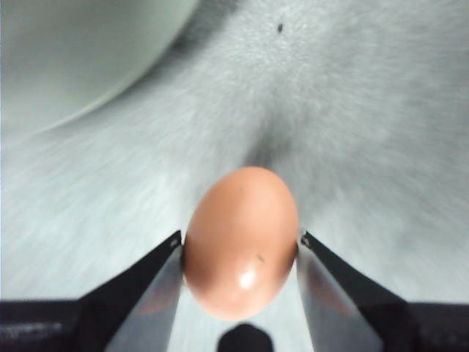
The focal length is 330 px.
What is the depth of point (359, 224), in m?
0.166
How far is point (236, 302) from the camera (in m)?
0.107
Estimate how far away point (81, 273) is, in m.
0.186
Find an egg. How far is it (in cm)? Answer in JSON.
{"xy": [239, 243], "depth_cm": 10.6}
